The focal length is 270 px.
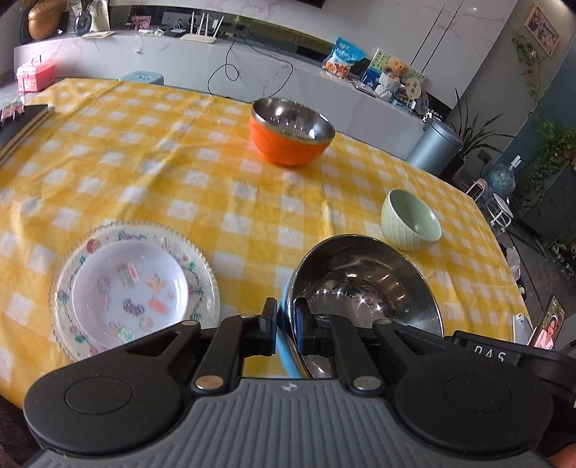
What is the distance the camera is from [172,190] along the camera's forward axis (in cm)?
29.9

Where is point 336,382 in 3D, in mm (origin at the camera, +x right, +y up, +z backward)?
(12, -36, -61)

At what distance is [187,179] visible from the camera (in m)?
0.319

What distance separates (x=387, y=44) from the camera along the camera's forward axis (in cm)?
132.4

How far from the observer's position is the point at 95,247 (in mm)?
200

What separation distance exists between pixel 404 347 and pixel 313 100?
162.5cm

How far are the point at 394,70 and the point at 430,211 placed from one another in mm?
1539

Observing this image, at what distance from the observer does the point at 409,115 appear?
58.68 inches

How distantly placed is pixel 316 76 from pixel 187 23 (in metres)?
0.918

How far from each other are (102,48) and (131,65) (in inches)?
11.08

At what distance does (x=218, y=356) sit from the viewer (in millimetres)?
71

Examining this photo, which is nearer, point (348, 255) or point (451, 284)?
point (348, 255)

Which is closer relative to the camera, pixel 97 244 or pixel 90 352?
pixel 90 352

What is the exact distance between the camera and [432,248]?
0.418 metres

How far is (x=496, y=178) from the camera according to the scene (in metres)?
1.843

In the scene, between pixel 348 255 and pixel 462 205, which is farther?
pixel 462 205

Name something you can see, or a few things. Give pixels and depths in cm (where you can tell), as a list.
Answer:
- clear glass plate (205,263)
- yellow checked table (180,173): 32.1 cm
- white patterned plate (130,292): 19.3 cm
- pale green bowl (410,220)
- blue outer shell (364,284): 20.5 cm

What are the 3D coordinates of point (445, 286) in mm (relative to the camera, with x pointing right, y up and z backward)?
(246, -70, -367)
